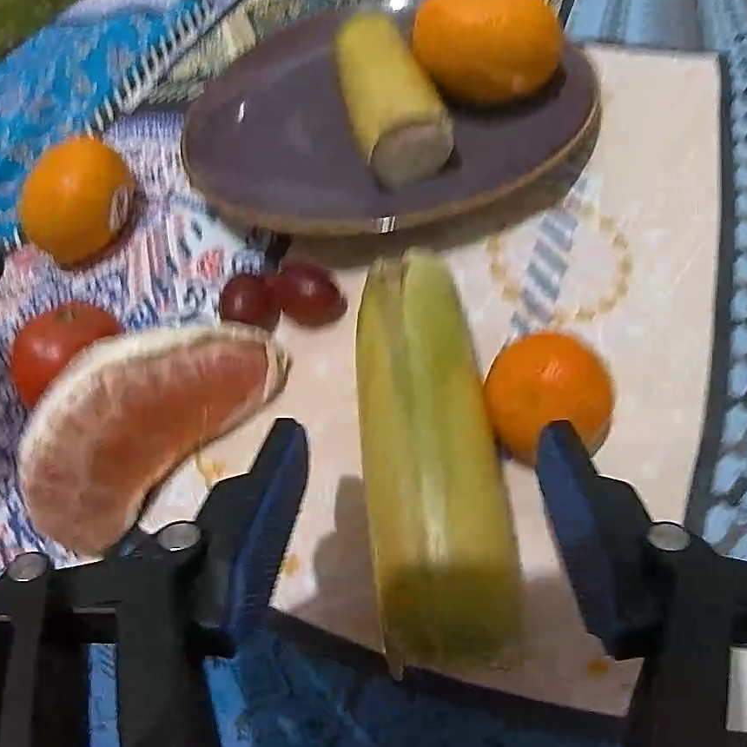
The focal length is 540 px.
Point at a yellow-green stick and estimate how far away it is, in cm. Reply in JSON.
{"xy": [396, 102], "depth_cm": 18.8}
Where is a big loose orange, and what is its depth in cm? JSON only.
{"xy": [75, 198], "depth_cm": 20.4}
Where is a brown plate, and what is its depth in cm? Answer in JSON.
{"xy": [279, 137], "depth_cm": 23.6}
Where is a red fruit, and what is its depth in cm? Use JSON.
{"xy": [57, 341], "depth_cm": 15.2}
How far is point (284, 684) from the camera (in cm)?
11.7
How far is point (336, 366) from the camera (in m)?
0.175
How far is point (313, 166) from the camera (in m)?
0.221
